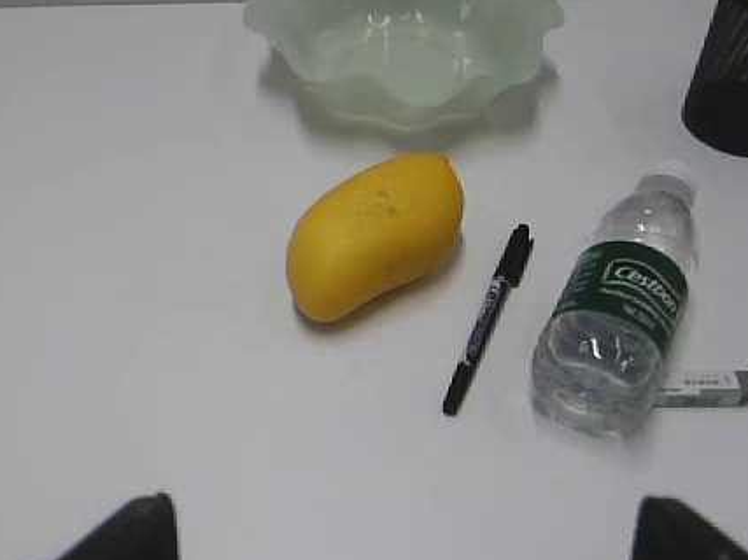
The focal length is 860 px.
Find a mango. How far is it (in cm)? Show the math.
Pixel: (384, 228)
Edge pixels: (288, 277), (461, 188)
Apparent span = √((461 - 288)² + (277 - 188)²) = 195 px
Actual span ≈ 10.8 cm
Distance from the camera = focal length · actual span / apparent span = 860 · 10.8 / 195 = 47.6 cm
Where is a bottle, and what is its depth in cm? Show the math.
Pixel: (605, 340)
Edge pixels: (570, 276), (680, 313)
Apparent span = √((680 - 570)² + (313 - 276)²) = 116 px
Actual span ≈ 5.4 cm
Distance from the camera = focal length · actual span / apparent span = 860 · 5.4 / 116 = 40.0 cm
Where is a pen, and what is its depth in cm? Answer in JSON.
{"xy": [508, 275], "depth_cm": 47.8}
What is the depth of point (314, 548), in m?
0.377
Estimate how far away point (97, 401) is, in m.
0.426
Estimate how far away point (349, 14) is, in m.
0.644
